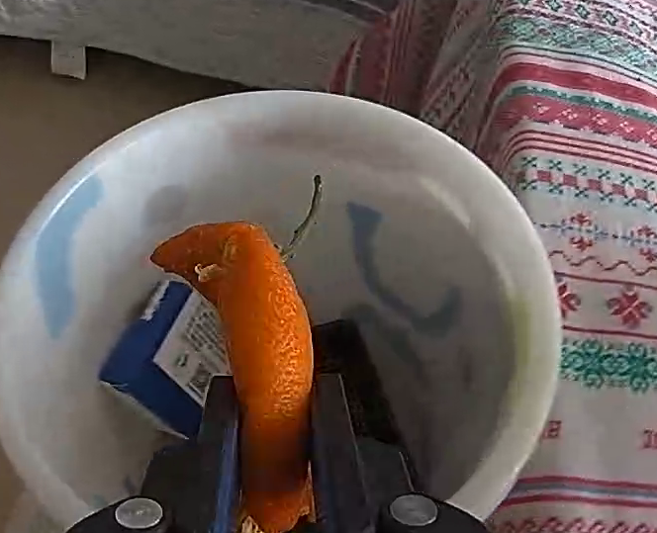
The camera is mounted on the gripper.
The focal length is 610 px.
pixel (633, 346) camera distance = 196 millimetres
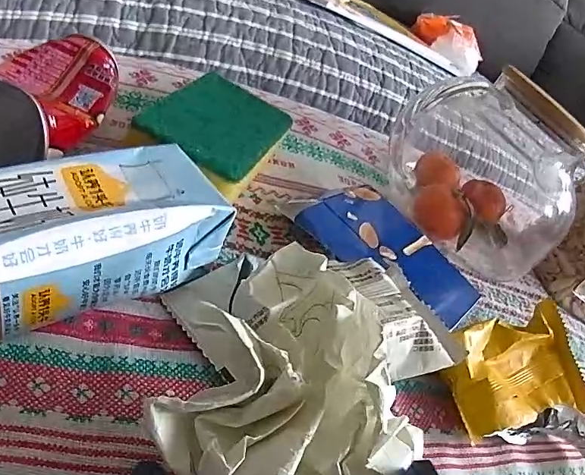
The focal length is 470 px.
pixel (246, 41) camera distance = 350 millimetres
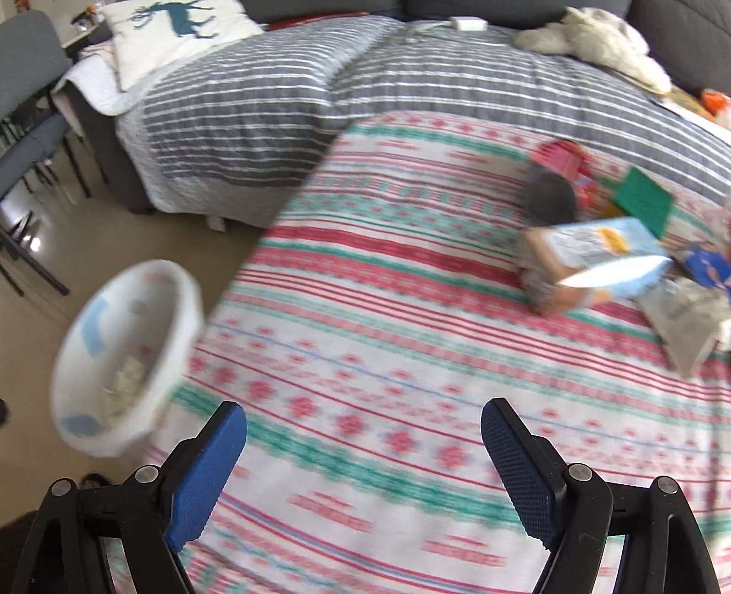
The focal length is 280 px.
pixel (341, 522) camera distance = 133 millimetres
